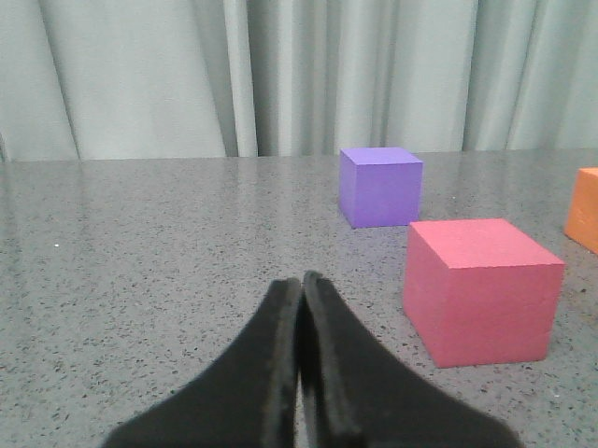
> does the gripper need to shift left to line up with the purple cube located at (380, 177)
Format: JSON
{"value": false}
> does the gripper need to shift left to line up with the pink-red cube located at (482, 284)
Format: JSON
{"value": false}
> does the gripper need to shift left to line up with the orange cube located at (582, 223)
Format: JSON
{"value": false}
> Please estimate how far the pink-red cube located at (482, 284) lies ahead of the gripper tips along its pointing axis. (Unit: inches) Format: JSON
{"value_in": 4.1}
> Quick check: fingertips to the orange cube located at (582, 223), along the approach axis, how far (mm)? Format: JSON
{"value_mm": 256}
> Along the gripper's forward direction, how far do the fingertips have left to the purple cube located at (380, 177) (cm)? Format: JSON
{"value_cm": 28.9}
